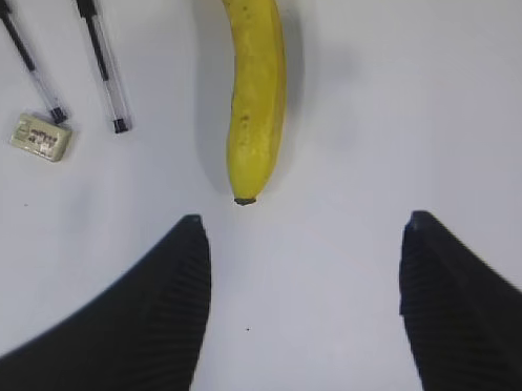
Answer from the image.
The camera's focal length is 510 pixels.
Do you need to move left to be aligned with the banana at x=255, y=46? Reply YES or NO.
YES
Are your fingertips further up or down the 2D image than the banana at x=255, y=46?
down
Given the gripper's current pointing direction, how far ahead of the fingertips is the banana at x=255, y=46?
21.0 cm
